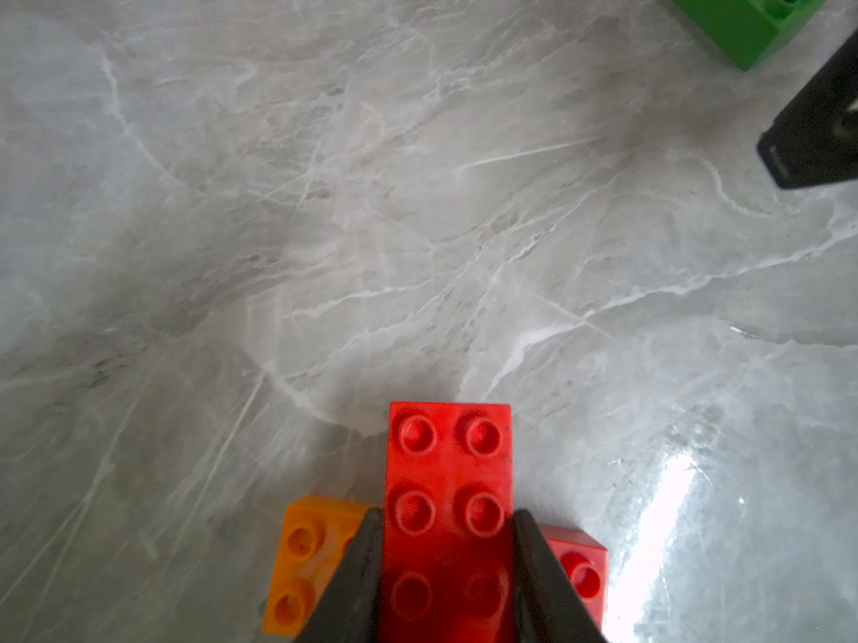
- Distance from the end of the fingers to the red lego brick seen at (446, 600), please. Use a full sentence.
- Right now, the red lego brick seen at (446, 600) is 1.5 centimeters from the gripper tips.
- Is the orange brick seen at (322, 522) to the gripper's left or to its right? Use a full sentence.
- The side of the gripper that the orange brick seen at (322, 522) is on is the left.
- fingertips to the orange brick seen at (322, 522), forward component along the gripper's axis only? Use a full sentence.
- The gripper's remaining advance to be level with the orange brick seen at (322, 522) is 1.2 centimeters.
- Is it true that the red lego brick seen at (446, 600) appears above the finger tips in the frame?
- No.
